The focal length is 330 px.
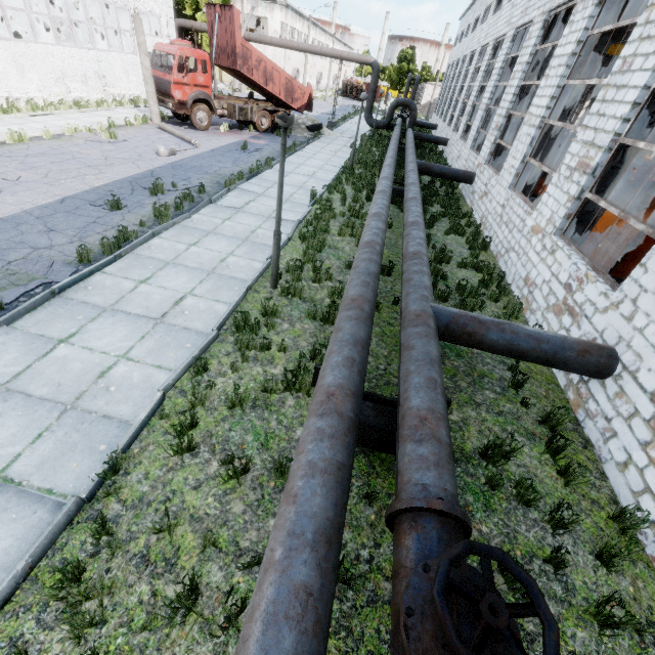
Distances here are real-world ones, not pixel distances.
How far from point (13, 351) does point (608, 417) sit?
29.9ft

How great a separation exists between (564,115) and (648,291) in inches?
346

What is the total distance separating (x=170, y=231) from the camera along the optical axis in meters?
8.78

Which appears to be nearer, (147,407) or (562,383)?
(147,407)

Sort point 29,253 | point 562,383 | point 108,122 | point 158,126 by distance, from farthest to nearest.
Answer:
point 158,126
point 108,122
point 29,253
point 562,383

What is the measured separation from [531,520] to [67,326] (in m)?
7.51

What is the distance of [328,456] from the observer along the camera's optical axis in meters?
2.99

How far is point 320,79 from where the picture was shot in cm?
6750

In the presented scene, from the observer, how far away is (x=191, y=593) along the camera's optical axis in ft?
10.0

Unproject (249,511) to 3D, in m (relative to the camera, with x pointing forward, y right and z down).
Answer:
(3.73, -0.89, 2.09)

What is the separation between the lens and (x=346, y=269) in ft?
28.5

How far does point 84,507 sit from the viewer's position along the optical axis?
11.5 feet

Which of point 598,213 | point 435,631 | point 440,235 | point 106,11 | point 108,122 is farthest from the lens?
point 106,11

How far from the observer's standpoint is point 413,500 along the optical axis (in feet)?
9.15

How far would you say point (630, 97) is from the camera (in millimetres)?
6371

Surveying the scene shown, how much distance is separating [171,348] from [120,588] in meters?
3.28

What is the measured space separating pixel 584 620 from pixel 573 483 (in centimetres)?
156

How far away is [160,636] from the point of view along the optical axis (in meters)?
2.84

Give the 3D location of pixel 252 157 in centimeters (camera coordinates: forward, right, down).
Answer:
(1656, -380, -862)

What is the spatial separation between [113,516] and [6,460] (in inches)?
59.0

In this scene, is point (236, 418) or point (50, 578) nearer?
point (50, 578)

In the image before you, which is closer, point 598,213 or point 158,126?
point 598,213

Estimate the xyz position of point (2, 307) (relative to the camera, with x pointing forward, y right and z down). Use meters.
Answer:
(5.54, -5.50, -0.34)
